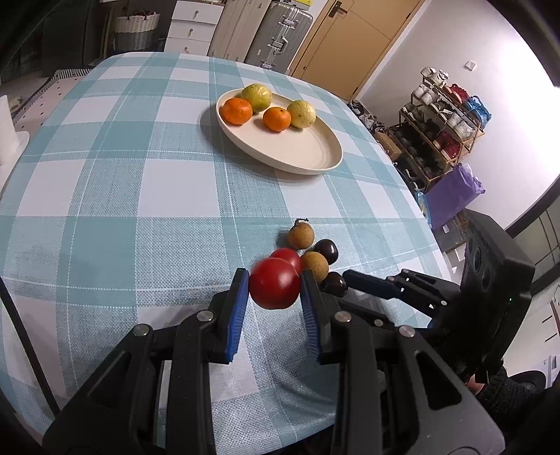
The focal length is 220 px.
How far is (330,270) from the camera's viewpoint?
0.780ft

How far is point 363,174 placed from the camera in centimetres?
39.9

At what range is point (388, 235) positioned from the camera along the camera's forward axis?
0.325 meters

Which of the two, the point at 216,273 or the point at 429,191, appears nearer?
the point at 216,273

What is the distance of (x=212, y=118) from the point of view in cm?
30.6

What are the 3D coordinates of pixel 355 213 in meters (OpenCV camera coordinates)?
(0.125, -0.010, 0.316)

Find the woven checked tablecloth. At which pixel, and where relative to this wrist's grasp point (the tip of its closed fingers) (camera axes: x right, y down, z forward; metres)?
(140, 175), offset (-0.148, -0.084, 0.071)

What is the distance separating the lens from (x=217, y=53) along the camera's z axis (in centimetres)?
138.4

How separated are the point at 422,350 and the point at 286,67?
210.2 centimetres

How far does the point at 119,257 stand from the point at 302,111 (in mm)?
346

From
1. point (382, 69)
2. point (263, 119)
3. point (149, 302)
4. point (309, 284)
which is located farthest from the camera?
point (382, 69)

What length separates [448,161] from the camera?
1302mm

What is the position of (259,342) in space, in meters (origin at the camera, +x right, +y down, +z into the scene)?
(-0.013, 0.105, 0.163)

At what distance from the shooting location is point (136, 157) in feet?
0.692

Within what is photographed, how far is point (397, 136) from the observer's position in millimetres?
1730

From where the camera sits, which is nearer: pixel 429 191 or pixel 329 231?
pixel 329 231

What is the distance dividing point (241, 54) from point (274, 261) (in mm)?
1962

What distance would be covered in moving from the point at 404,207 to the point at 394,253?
15.8 cm
